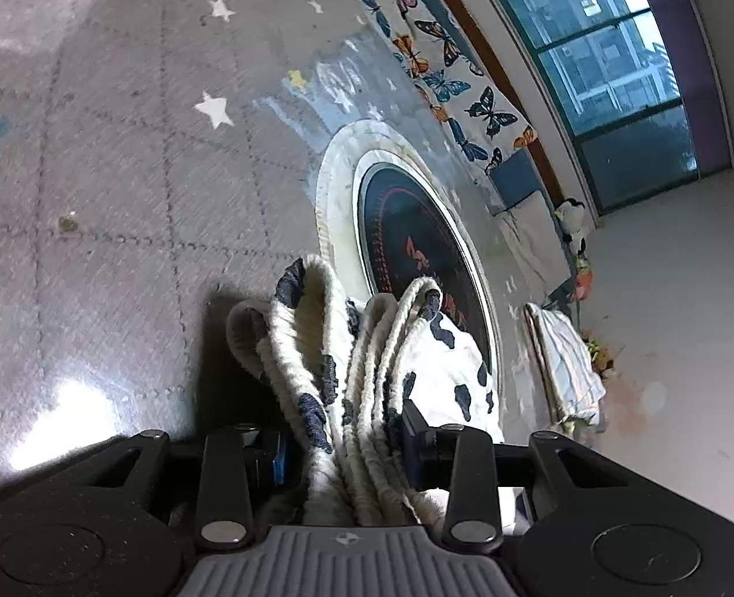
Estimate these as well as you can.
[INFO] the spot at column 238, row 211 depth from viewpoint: 7.3 inches
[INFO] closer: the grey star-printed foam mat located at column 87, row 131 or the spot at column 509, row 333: The grey star-printed foam mat located at column 87, row 131
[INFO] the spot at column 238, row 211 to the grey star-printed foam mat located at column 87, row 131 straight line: 3.1 inches
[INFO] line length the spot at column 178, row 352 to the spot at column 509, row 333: 18.8 inches
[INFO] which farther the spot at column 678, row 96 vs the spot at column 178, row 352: The spot at column 678, row 96
